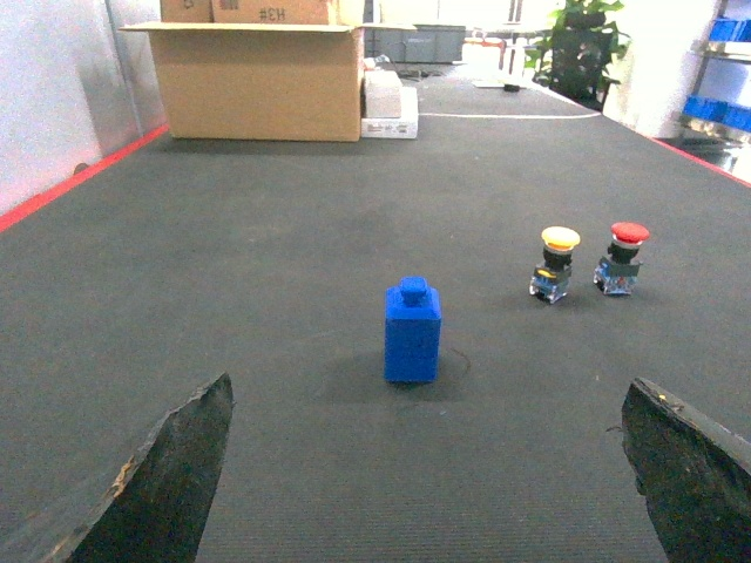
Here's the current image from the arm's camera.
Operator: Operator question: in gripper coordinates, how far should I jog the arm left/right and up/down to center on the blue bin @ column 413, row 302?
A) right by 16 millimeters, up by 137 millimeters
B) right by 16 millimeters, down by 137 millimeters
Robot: B) right by 16 millimeters, down by 137 millimeters
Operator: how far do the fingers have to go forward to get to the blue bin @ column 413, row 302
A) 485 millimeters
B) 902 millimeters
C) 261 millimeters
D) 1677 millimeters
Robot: C) 261 millimeters
